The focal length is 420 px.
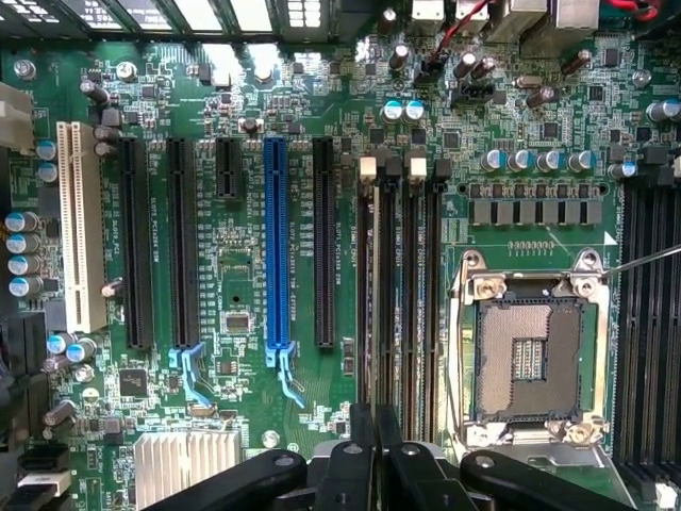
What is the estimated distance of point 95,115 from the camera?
0.585ft

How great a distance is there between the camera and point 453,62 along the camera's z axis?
18.5cm

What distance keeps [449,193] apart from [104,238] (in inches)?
6.08

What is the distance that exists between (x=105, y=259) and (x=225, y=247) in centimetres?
5.3

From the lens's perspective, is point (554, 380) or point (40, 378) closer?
point (40, 378)

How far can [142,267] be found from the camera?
180 mm

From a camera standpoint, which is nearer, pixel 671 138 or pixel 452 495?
pixel 452 495

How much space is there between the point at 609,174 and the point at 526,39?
72mm

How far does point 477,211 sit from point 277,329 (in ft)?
0.336

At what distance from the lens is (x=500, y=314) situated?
0.192 metres

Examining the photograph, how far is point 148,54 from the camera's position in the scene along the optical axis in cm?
17.9

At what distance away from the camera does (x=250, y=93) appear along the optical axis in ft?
0.597

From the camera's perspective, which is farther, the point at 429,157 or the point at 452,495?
the point at 429,157

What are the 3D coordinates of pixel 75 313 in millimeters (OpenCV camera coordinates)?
(-109, 22, 171)

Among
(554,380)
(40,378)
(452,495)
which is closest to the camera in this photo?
(452,495)

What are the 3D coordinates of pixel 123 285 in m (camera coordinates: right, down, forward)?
(-0.092, 0.011, 0.178)

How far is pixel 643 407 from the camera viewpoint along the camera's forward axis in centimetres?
19.9

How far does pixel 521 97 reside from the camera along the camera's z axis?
188 mm

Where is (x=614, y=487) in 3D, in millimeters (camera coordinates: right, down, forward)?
(127, 105, 192)

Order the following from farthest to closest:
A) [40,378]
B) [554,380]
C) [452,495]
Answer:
[554,380] > [40,378] > [452,495]

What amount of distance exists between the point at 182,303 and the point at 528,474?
0.469ft

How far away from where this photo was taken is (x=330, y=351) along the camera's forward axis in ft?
0.631

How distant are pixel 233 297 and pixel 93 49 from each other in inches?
4.81
